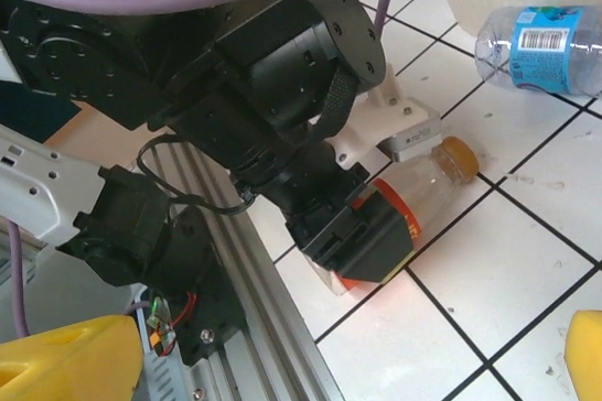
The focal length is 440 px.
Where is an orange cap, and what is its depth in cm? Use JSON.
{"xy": [460, 160], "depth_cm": 35.3}
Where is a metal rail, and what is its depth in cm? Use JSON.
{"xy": [266, 349], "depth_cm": 37.4}
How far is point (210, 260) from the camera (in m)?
0.457
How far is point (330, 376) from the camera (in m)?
0.334
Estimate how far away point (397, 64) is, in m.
0.516
